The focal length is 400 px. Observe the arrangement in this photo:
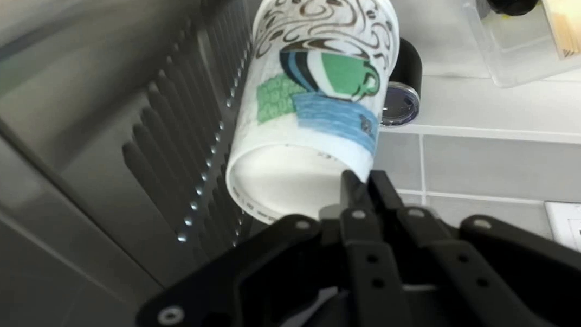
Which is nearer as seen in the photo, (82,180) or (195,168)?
(82,180)

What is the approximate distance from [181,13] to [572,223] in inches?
19.24

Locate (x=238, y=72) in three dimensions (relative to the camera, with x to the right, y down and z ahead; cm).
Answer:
(-4.4, -7.7, 33.3)

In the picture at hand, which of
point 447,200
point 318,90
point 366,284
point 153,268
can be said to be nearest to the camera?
point 366,284

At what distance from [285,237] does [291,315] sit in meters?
0.024

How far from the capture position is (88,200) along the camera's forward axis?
0.508 ft

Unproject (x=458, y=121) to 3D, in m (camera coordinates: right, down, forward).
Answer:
(0.238, -0.059, 0.563)

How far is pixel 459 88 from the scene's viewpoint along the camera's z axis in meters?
0.595

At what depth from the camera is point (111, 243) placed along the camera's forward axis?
0.173 m

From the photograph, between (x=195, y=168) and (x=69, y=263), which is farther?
(x=195, y=168)

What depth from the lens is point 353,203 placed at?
140 mm

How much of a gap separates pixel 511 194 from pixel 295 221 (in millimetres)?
472

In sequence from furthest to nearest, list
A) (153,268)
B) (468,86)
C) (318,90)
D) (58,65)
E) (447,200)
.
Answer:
(468,86)
(447,200)
(153,268)
(318,90)
(58,65)

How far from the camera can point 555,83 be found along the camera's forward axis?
0.586 m

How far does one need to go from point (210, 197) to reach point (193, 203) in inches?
1.22

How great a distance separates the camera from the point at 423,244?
108mm

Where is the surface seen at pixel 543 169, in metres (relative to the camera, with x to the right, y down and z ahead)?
(0.329, 0.008, 0.519)

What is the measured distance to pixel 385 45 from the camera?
201 millimetres

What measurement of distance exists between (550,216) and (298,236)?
1.567 feet

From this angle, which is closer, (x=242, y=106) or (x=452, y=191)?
(x=242, y=106)

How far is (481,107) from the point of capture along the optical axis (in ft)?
1.881

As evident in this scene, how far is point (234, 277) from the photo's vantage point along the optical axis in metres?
0.097

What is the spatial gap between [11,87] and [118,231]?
82 mm
